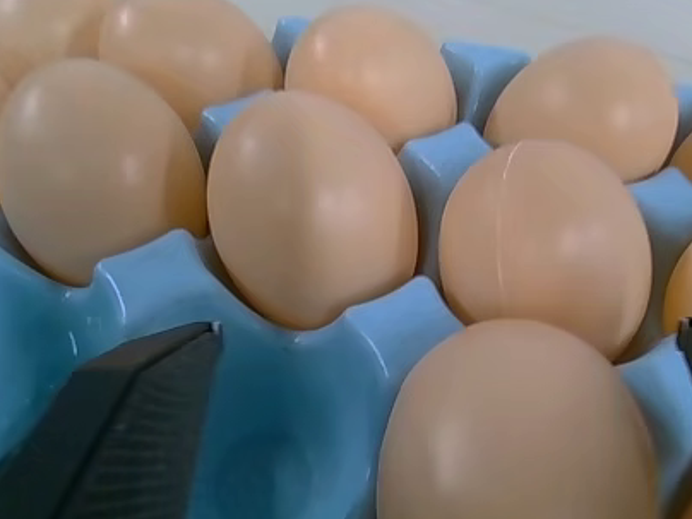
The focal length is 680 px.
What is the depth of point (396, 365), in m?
0.11
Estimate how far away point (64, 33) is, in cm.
16.5
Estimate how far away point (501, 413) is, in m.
0.09
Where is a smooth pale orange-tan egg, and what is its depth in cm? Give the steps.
Pixel: (518, 470)
Opposite edges: (377, 505), (655, 505)
Apparent size = 655 − 377 = 278 px
Physical size ≈ 3.8 cm
Distance from the camera = focal length × physical size ÷ apparent size = 680 × 3.8 ÷ 278 = 9.3 cm
